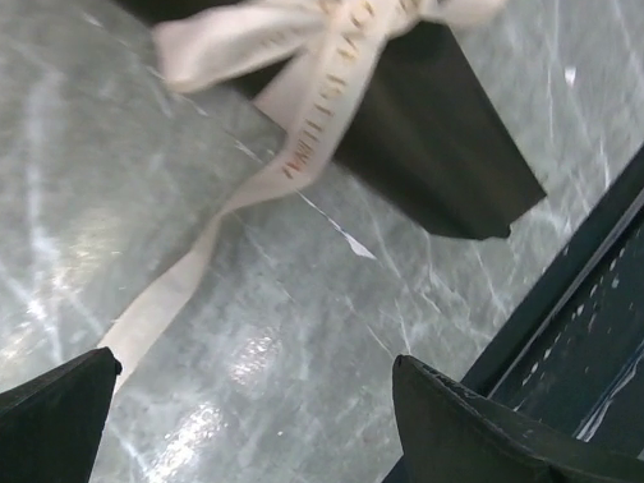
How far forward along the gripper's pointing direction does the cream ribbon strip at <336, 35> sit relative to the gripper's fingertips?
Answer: 0.146 m
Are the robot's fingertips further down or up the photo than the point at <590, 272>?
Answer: down
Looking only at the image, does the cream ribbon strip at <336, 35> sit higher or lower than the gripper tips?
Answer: higher
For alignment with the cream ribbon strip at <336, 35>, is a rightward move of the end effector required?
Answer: yes
